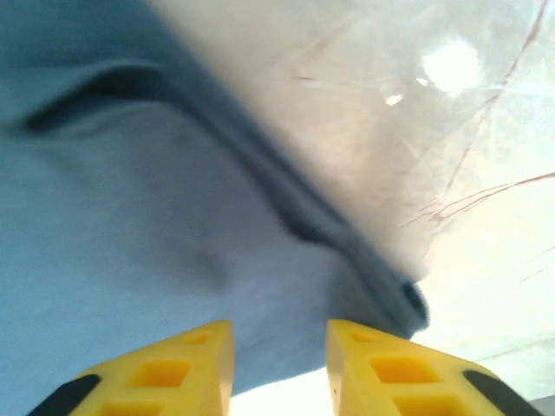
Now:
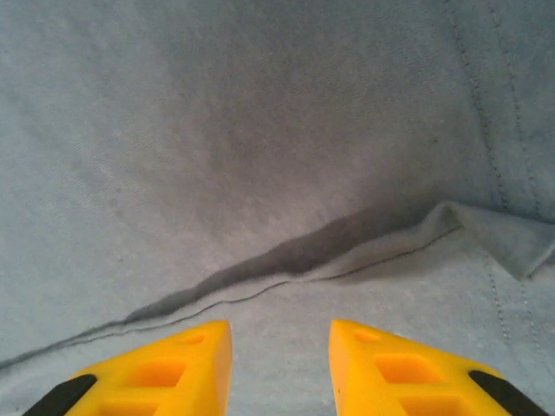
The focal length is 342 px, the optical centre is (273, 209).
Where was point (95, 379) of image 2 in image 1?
on the gripper
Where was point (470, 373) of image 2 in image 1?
on the gripper
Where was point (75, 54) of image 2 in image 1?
out of view
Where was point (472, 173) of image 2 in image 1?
[16, 26]
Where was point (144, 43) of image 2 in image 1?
out of view
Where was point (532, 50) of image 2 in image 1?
out of view
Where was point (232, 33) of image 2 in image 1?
out of view
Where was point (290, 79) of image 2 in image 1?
out of view
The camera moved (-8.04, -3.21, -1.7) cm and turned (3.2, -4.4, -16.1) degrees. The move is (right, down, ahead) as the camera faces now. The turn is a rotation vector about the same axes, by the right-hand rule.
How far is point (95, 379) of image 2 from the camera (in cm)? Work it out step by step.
Same point in image 1: it moves with the camera, so can't triangulate
Estimated depth: about 6.2 cm
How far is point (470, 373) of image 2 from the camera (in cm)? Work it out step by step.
Same point in image 1: it moves with the camera, so can't triangulate
Estimated depth: about 6.2 cm
